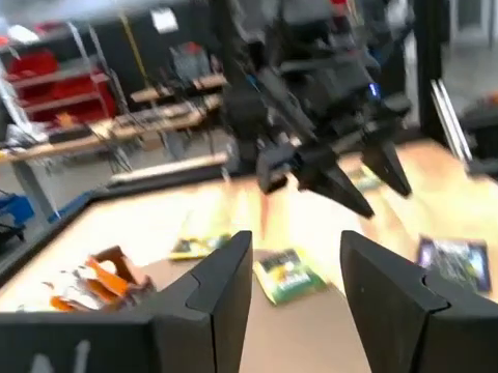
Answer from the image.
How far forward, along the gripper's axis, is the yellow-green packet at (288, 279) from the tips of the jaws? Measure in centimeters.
approximately 20.8 centimeters
